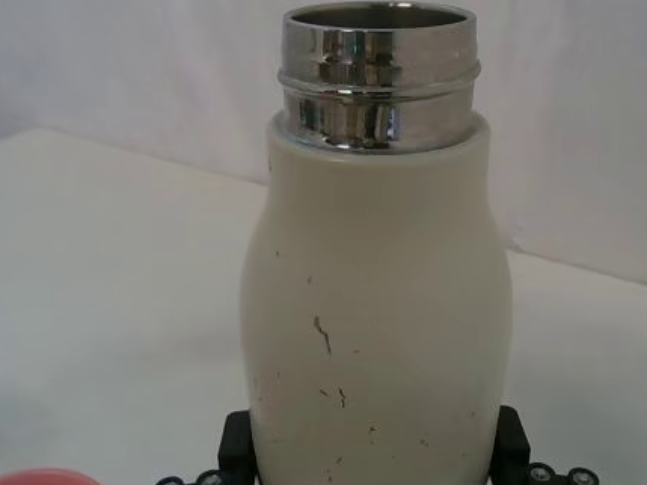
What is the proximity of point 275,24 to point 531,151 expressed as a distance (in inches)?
9.16

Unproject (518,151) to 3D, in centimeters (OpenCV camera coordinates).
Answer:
(14.4, -6.8, 43.3)

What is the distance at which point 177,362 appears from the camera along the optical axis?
372 millimetres

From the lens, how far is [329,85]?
107 mm

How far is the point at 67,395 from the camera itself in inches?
13.78

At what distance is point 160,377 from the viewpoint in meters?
0.36

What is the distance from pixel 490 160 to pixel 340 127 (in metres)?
0.36

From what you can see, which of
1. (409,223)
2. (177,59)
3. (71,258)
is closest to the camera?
(409,223)

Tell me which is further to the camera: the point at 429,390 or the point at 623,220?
the point at 623,220

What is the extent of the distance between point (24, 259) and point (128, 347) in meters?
0.16

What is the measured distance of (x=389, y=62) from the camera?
0.10 meters

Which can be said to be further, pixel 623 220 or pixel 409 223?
pixel 623 220

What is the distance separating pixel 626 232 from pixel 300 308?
1.219 feet

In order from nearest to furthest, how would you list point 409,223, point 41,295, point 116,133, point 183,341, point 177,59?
1. point 409,223
2. point 183,341
3. point 41,295
4. point 177,59
5. point 116,133

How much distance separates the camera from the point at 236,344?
385 millimetres

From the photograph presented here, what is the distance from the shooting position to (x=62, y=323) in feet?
1.34

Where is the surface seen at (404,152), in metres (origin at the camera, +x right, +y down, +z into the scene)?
(0.015, -0.017, 0.109)

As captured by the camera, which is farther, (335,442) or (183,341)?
(183,341)

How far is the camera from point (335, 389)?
12.6 centimetres

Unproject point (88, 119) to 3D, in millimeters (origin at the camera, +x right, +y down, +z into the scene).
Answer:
(-266, -140, 683)

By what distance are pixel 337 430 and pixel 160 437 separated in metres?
0.22

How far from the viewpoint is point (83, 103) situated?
67.4 cm

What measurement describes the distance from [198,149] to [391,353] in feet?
1.72
